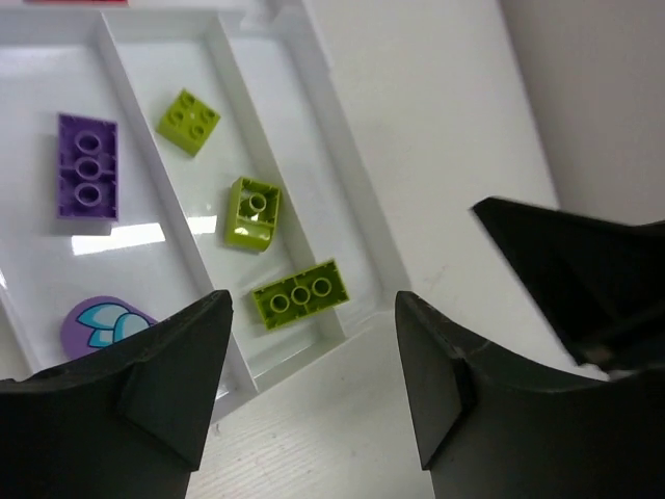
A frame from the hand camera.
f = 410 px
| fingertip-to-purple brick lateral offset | left: 14.3 cm |
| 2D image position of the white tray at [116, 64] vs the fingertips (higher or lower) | higher |
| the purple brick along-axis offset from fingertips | 12.5 cm |
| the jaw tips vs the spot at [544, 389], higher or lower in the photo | higher |
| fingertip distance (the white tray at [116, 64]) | 22.1 cm |
